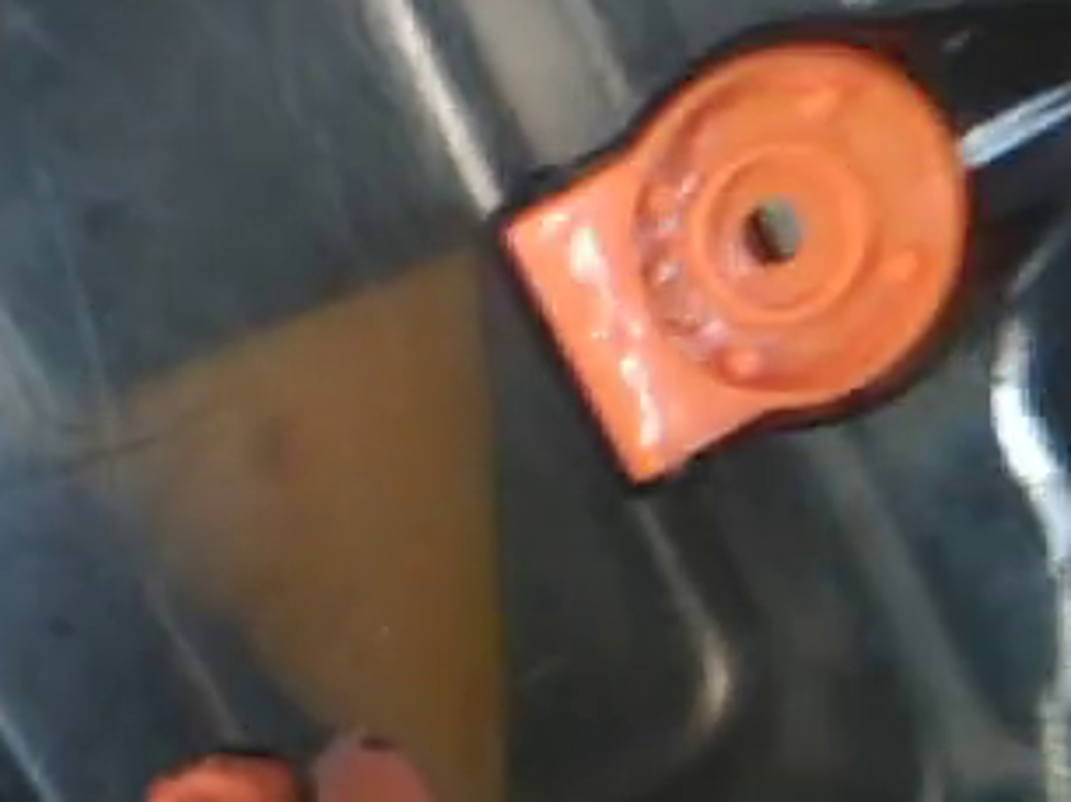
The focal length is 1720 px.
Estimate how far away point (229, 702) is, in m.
0.222
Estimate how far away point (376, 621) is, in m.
0.221
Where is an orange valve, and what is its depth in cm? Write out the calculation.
Location: (754, 264)
Edge pixels: (564, 348), (953, 142)
Size in pixels = sqrt((953 - 564)**2 + (348 - 142)**2) = 440 px
True size ~ 4.1 cm
Depth = focal length * true size / size in pixels = 1720 * 4.1 / 440 = 16.0 cm
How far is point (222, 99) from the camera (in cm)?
21.6
